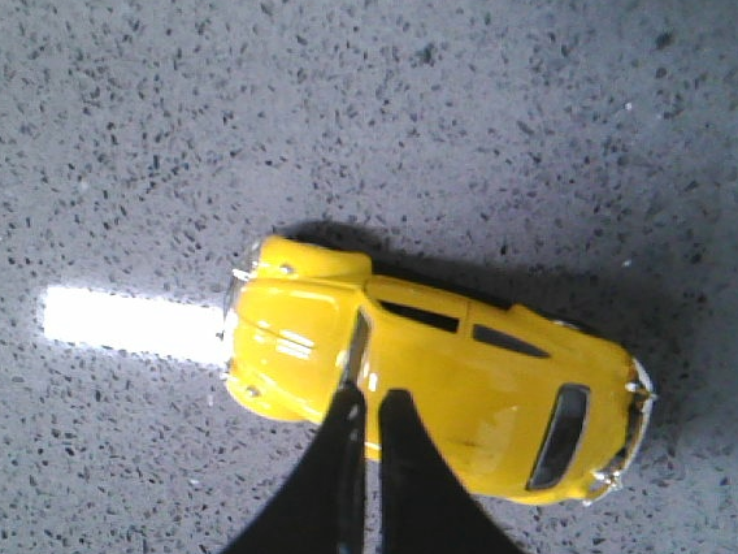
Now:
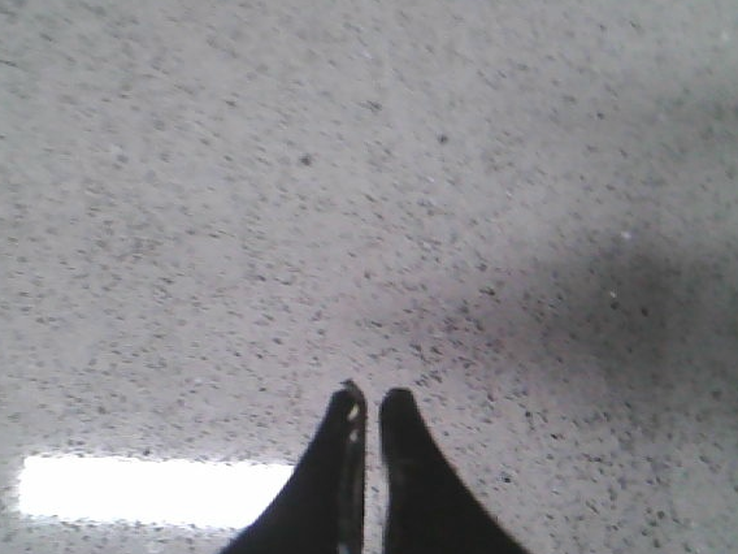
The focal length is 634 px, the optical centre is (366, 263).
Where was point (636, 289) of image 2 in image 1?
out of view
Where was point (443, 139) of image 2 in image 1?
[659, 36]
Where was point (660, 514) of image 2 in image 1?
out of view
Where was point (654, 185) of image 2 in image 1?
out of view
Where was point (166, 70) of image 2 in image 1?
out of view
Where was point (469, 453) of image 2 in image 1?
[628, 524]
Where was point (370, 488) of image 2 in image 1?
moved
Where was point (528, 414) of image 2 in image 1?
[727, 483]
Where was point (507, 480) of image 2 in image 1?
out of view
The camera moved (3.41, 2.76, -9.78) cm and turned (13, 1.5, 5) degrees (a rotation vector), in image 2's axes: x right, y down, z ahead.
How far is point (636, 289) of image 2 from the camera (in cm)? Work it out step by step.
In image 1: out of view, so can't triangulate
Estimated depth ≈ 25.7 cm
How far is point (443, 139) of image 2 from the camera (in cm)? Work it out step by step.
In image 1: (659, 36)
Lens distortion: small
Without the rotation = (659, 36) rotated by (-13, -1.5, -5) degrees = (610, 168)
Disparity in x = 610 − 443 = 167 px
Pixels from centre = 610 − 366 = 244 px
Depth = (focal length × move right − pixels from centre × move ahead) / disparity = (634 × 3.41 − 244 × (-9.78)) / 167 = (2161.94 − (-2386.32)) / 167 = 4548.26 / 167 = 27.2 cm
